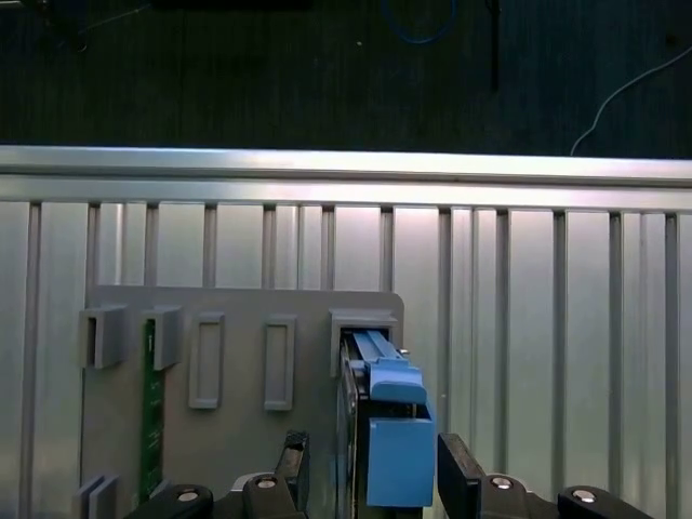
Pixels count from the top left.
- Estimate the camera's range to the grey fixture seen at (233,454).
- Roughly 27.4 centimeters
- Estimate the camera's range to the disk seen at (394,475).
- Roughly 12.9 centimeters
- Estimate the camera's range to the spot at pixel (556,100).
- Roughly 114.6 centimeters
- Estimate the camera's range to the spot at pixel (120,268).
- Roughly 28.5 centimeters
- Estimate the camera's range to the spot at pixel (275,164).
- Roughly 28.8 centimeters
